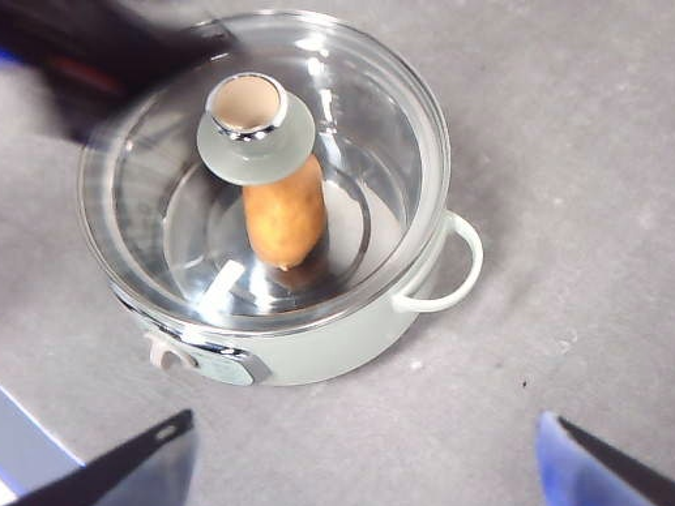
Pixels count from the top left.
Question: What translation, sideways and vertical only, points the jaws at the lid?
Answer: right 0.3 cm, up 4.9 cm

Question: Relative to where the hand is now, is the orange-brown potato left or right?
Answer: left

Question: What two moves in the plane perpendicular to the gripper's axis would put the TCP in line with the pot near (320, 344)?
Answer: left 3.0 cm, down 8.3 cm

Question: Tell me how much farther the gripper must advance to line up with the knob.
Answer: about 22.6 cm

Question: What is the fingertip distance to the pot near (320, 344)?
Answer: about 24.2 cm

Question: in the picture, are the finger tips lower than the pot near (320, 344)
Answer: yes

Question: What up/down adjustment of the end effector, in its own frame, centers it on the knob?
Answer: up 5.1 cm

